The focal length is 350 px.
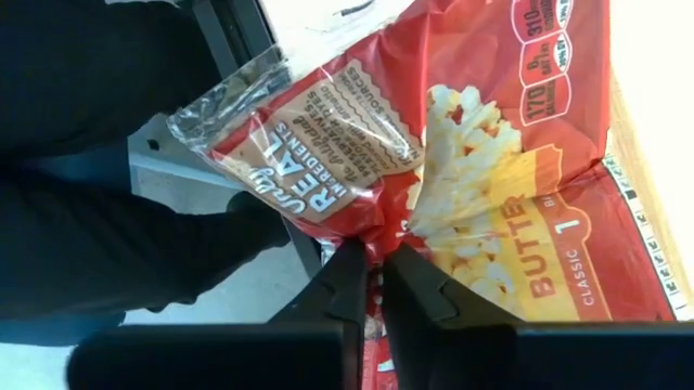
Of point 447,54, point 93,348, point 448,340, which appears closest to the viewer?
point 93,348

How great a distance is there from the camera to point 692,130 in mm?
116

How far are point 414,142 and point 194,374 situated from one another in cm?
7.1

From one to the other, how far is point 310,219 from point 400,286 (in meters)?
0.03

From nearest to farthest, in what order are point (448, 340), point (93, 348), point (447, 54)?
point (93, 348) < point (448, 340) < point (447, 54)

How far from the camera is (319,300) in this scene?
65 mm

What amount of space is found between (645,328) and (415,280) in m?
0.04

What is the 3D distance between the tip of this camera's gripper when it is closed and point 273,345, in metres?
0.08

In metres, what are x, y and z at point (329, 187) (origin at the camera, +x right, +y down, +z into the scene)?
(-0.004, -0.001, 0.092)

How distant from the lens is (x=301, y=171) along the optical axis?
9.0 cm

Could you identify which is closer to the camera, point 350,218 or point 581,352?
point 581,352

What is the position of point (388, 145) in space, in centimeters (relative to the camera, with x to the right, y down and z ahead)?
(1.1, -1.2, 8.9)

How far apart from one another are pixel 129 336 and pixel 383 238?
70 mm

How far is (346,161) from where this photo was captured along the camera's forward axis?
0.09 m

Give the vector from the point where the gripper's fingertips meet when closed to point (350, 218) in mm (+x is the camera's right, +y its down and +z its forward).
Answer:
(-9, -12, -15)

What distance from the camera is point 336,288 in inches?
2.74

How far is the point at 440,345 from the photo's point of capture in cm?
5.7

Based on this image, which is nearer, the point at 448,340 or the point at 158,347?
the point at 158,347

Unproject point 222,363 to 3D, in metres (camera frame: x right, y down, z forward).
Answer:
(-0.011, 0.016, 0.033)

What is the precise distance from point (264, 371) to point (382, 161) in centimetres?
6.4

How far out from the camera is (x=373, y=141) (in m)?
0.09

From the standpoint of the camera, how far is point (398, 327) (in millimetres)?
80

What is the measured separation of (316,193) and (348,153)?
14 mm

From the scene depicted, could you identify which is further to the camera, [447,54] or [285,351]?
[447,54]

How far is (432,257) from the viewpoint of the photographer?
0.10 m
